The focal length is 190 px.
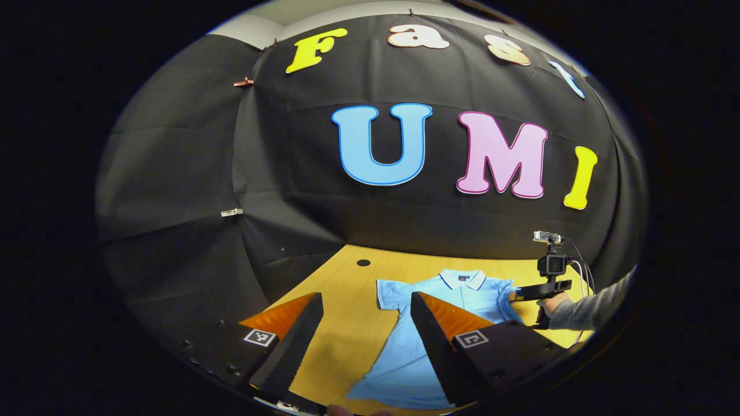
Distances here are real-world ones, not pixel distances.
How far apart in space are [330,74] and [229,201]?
2.292 ft

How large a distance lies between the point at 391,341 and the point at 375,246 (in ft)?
1.607

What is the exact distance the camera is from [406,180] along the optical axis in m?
0.590

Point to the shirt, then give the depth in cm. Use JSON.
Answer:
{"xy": [416, 341], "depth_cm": 31.5}

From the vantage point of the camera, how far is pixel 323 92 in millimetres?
556

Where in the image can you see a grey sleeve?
(595, 309)

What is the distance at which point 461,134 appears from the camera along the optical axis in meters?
0.490

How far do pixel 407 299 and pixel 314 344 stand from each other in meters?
0.299

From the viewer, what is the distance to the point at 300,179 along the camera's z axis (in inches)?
27.78

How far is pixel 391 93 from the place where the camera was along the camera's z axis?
511 mm

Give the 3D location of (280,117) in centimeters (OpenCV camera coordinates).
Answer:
(-37.5, -45.5, 62.1)

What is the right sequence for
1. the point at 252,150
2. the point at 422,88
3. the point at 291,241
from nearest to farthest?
the point at 422,88 < the point at 252,150 < the point at 291,241

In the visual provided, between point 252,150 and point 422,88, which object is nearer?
point 422,88

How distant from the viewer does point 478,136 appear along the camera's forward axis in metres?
0.470

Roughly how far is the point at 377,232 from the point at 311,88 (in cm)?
73.2

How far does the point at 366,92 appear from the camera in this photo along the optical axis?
528 mm

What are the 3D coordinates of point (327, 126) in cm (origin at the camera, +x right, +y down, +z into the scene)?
(-15.2, -35.9, 59.9)

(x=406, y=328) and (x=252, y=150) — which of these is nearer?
(x=406, y=328)

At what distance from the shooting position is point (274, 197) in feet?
2.356
